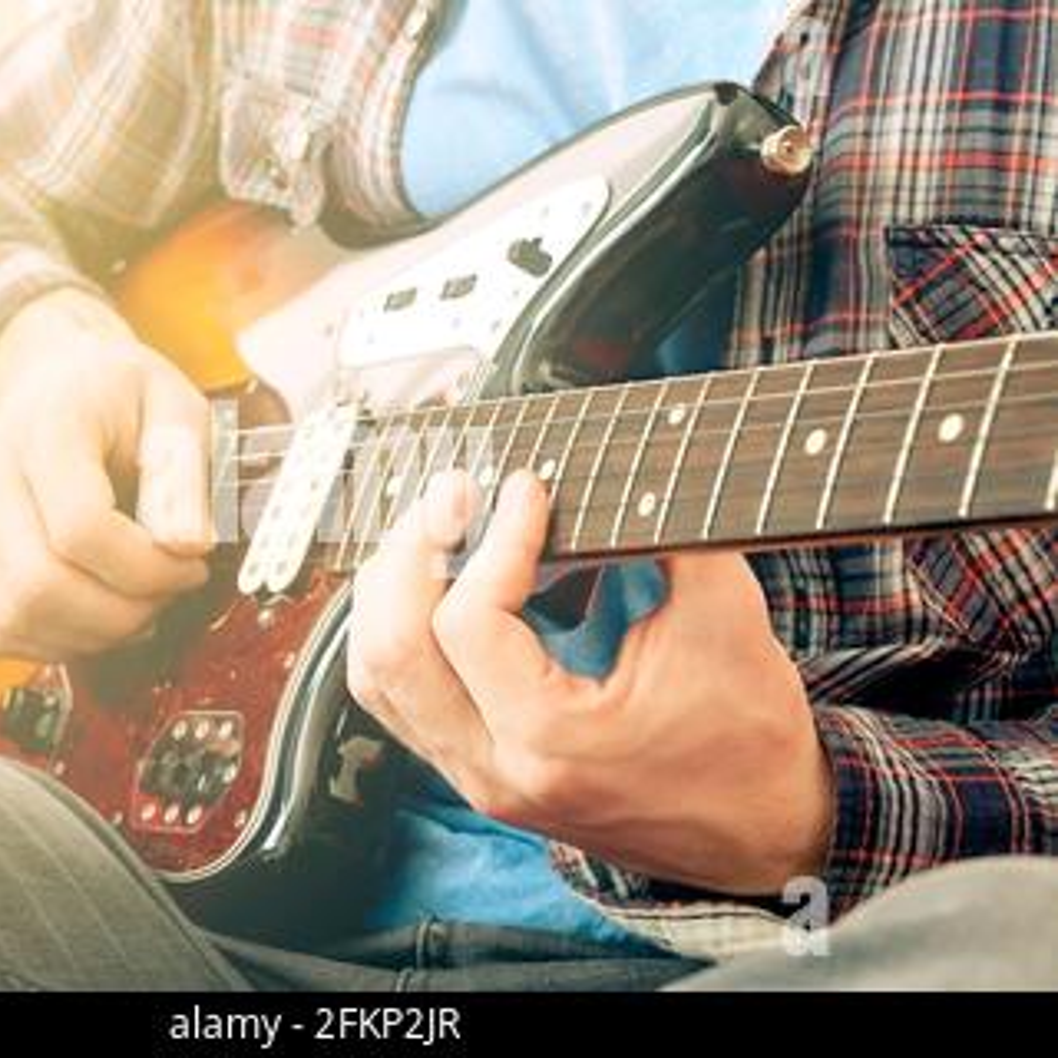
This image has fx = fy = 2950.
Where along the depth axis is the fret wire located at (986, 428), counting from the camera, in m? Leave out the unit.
0.796
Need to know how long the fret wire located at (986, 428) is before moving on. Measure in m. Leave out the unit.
0.050
